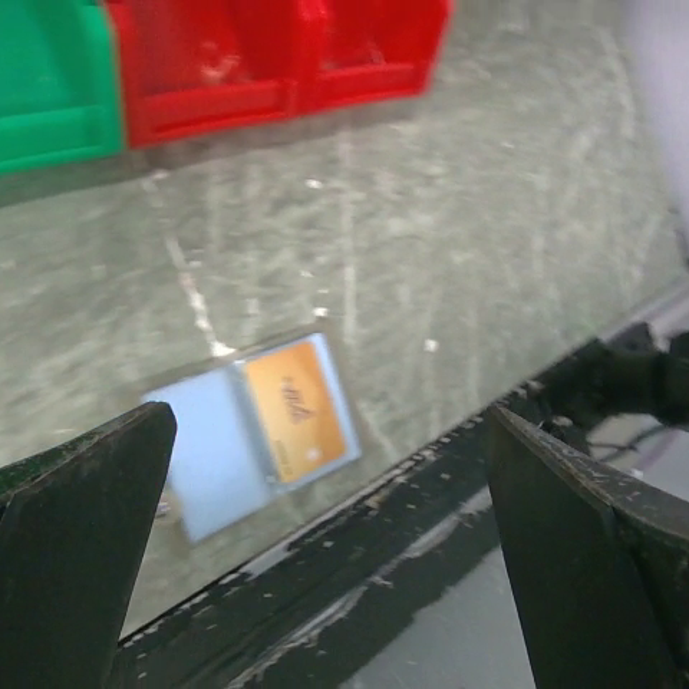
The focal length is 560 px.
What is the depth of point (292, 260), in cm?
40.3
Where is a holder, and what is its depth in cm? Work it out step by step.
Pixel: (251, 432)
Endpoints: (227, 362), (279, 494)
Size in the image = √((279 − 227)² + (494 − 362)²) = 142 px
True size ≈ 9.6 cm
Distance = focal length × true size ÷ size in the image = 560 × 9.6 ÷ 142 = 37.9 cm
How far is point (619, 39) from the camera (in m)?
0.644
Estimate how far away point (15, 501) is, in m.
0.083
